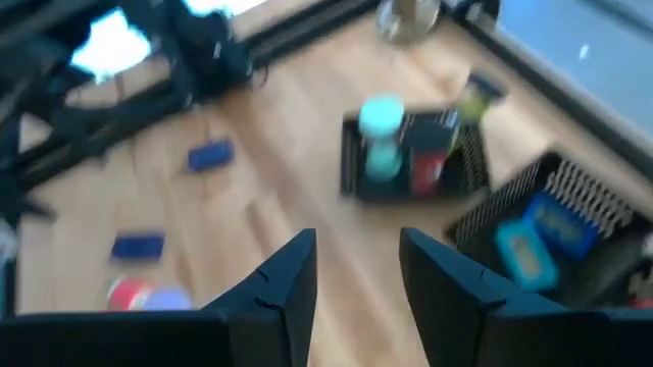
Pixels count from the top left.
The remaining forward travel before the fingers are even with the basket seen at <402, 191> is 25.6cm.
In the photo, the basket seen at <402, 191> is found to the right of the gripper.
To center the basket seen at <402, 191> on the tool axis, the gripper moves 6.8cm to the right and 8.7cm down.
